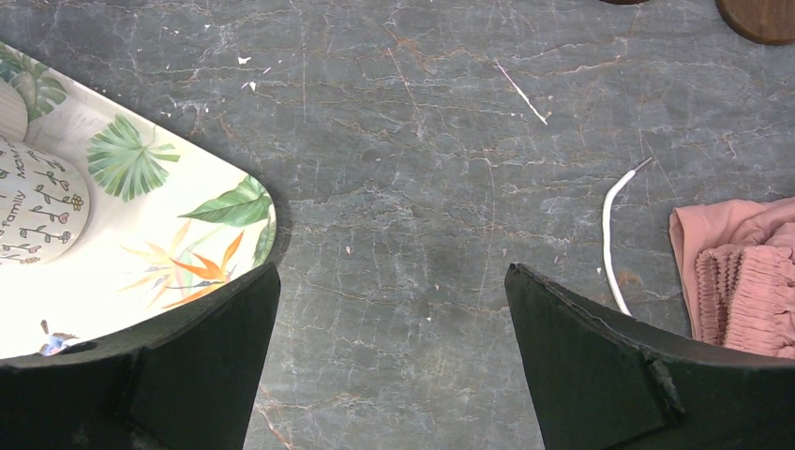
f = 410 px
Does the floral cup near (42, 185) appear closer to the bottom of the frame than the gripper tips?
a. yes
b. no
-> b. no
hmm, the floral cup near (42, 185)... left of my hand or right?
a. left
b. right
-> a. left
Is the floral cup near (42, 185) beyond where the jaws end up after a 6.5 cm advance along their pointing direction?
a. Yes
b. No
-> a. Yes
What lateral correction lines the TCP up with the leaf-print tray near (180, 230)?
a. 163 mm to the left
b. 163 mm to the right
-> a. 163 mm to the left
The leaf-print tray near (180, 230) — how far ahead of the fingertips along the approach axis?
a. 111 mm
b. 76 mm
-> a. 111 mm
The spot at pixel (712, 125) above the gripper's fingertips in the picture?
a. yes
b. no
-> a. yes
